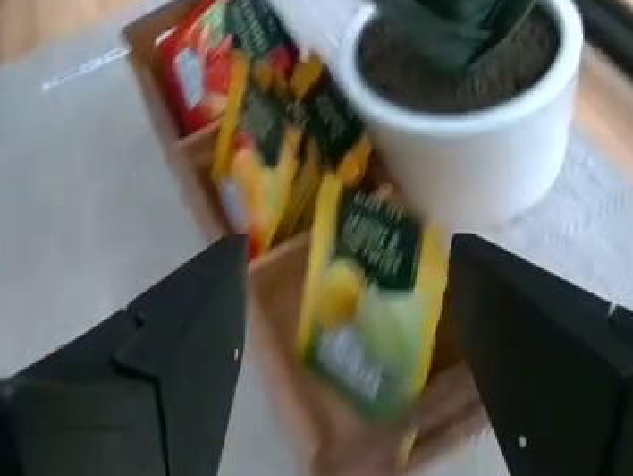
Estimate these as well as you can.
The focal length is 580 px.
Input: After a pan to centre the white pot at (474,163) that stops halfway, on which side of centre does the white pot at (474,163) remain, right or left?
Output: right
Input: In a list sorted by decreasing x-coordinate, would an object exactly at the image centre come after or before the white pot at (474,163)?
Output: after
